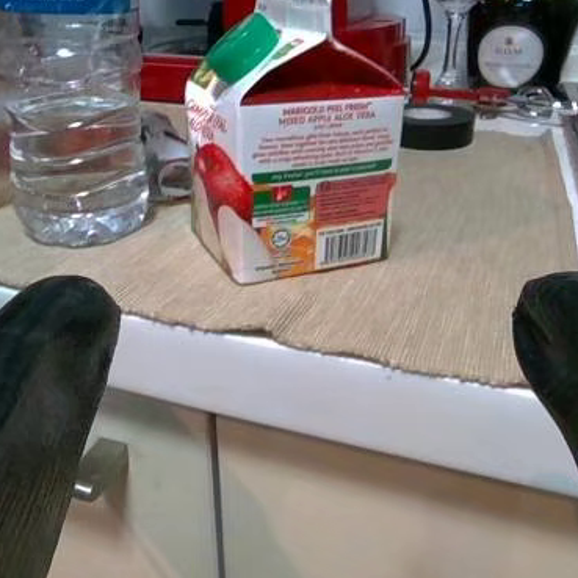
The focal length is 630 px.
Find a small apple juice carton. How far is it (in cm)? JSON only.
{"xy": [289, 138], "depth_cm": 22.7}
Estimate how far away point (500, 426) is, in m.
0.191
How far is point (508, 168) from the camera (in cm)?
39.1
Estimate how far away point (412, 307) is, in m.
0.232
